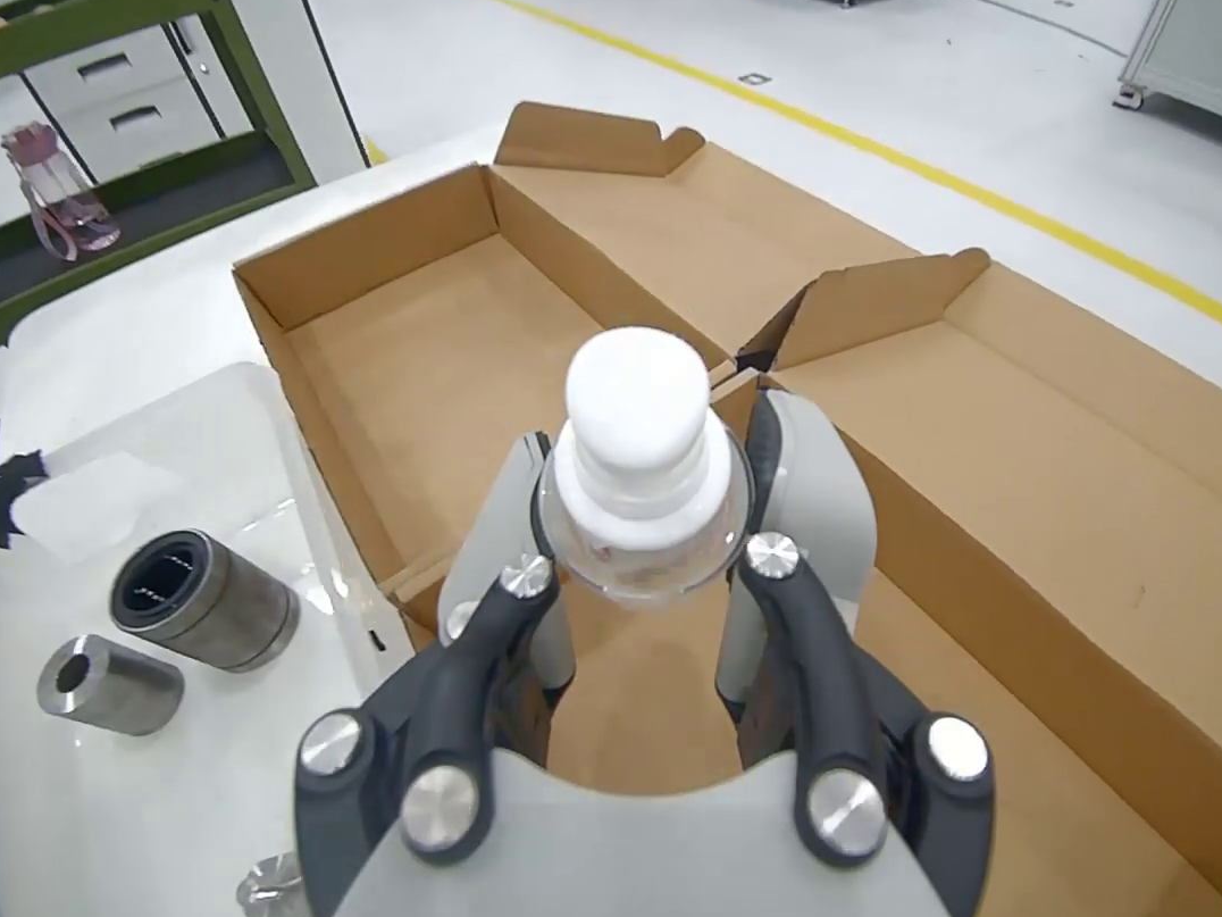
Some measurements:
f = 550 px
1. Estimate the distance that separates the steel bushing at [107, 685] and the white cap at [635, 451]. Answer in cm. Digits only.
32.6
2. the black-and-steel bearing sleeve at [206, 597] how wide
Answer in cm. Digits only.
5.5
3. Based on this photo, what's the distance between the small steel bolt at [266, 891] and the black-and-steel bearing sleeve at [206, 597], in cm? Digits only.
12.5
